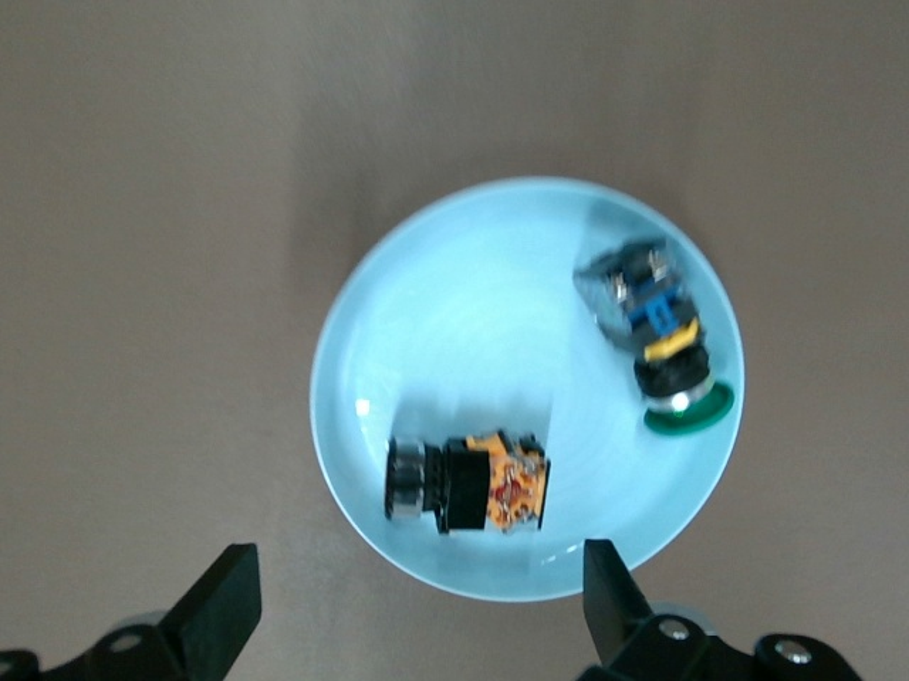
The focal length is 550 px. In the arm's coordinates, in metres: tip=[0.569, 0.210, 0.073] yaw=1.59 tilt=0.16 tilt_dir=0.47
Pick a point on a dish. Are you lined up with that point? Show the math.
Dish: at (455, 341)
Going straight down, the gripper lands at: (423, 474)
Gap right in the image: about 0.015 m
Gap up in the image: about 0.047 m
Image right, in the arm's axes = (cos(yaw), sin(yaw)) = (cos(1.59), sin(1.59)) = (-0.019, 1.000)
Image up, in the arm's axes = (-sin(yaw), cos(yaw)) = (-1.000, -0.019)
Move = gap right * image right + gap up * image up = 0.015 * (-0.019, 1.000) + 0.047 * (-1.000, -0.019) = (-0.047, 0.014) m
Goal = tip + move = (0.569, 0.210) + (-0.047, 0.014) = (0.522, 0.224) m
Length of the move = sqrt((-0.047)^2 + 0.014^2) = 0.049 m
Lined up (within 0.02 m)? 0.049 >= 0.02, so no
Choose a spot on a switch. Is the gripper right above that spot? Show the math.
Switch: at (469, 484)
Going straight down, the gripper lands at: (423, 474)
Gap right in the image: about 0.018 m
Gap up in the image: about -0.004 m
Image right, in the arm's axes = (cos(yaw), sin(yaw)) = (cos(1.59), sin(1.59)) = (-0.019, 1.000)
Image up, in the arm's axes = (-sin(yaw), cos(yaw)) = (-1.000, -0.019)
Move = gap right * image right + gap up * image up = 0.018 * (-0.019, 1.000) + (-0.004) * (-1.000, -0.019) = (0.004, 0.018) m
Goal = tip + move = (0.569, 0.210) + (0.004, 0.018) = (0.573, 0.228) m
Length of the move = sqrt(0.004^2 + 0.018^2) = 0.018 m
Lined up (within 0.02 m)? 0.018 < 0.02, so yes
